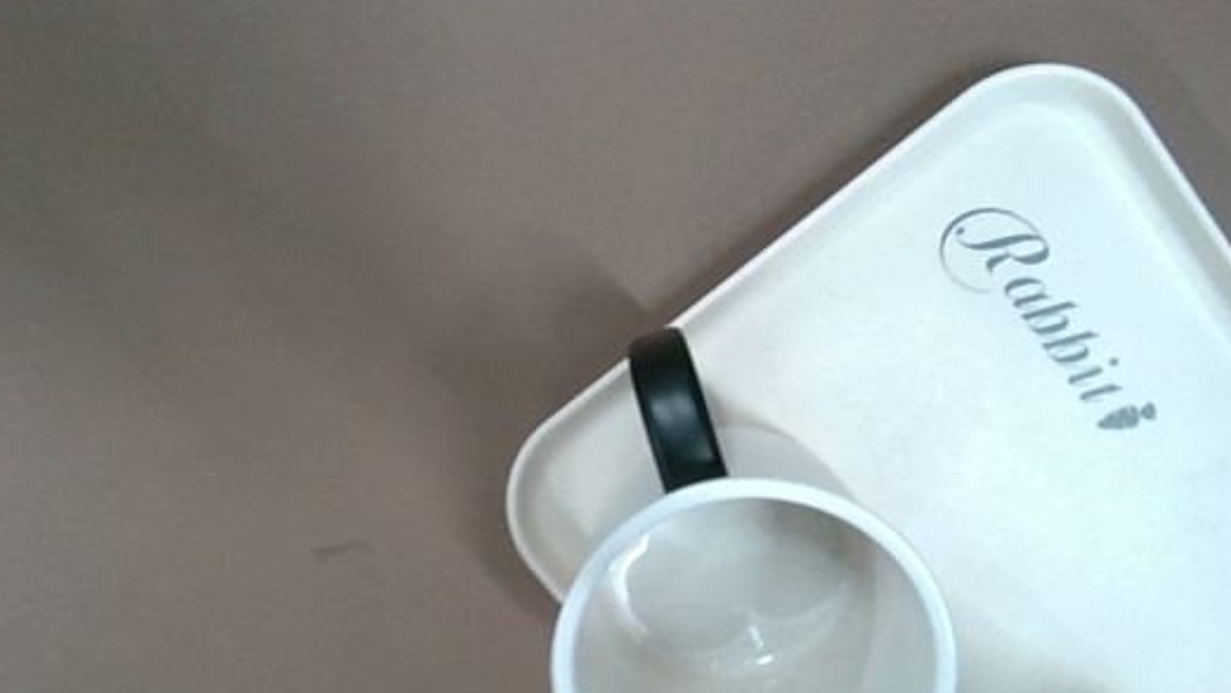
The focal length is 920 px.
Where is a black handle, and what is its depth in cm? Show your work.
Pixel: (672, 400)
Opposite edges: (644, 417), (703, 400)
Size in the image = sqrt((703 - 644)^2 + (417 - 400)^2) = 61 px
Physical size ≈ 1.5 cm
Distance from the camera = focal length * physical size / size in the image = 920 * 1.5 / 61 = 22.6 cm
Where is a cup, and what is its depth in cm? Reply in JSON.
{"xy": [754, 616], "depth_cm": 29.6}
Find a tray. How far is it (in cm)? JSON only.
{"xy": [1012, 332], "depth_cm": 27.5}
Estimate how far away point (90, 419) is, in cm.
30.6
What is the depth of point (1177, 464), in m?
0.280
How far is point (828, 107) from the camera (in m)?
0.268
